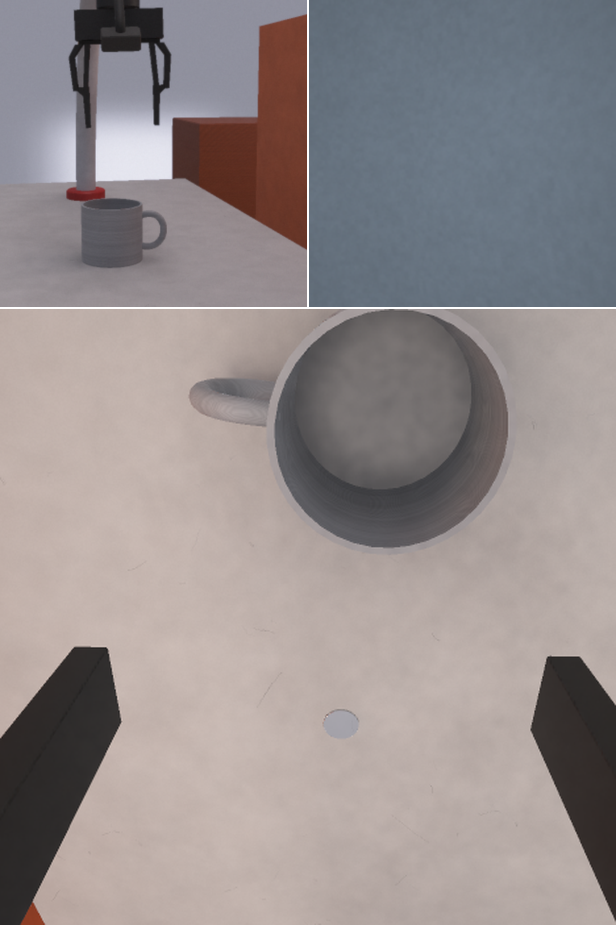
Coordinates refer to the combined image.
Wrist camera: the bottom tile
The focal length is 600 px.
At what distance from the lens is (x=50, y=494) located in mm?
329

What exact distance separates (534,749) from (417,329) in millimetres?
266

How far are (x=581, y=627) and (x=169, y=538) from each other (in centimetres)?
24.2

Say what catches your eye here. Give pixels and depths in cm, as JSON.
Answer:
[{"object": "mug", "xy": [382, 425], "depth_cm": 29.4}, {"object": "coin", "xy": [341, 724], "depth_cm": 38.7}]

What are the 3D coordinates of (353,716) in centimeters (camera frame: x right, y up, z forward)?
(2.9, -6.4, 38.3)

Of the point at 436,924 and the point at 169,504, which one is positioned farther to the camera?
the point at 436,924

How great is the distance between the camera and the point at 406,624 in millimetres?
351

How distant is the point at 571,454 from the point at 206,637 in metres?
0.227

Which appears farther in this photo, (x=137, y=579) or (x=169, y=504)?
(x=137, y=579)

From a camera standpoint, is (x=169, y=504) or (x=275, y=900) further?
(x=275, y=900)

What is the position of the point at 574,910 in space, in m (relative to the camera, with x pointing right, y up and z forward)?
(0.208, -0.229, 0.461)

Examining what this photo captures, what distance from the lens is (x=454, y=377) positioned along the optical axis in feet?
0.923

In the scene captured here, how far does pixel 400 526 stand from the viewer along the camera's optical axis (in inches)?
10.17

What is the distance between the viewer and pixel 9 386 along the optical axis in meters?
0.304

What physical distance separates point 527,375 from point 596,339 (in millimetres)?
33

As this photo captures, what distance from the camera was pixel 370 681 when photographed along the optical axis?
14.66 inches

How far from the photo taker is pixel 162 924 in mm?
502

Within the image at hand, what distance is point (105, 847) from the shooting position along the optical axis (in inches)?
18.18
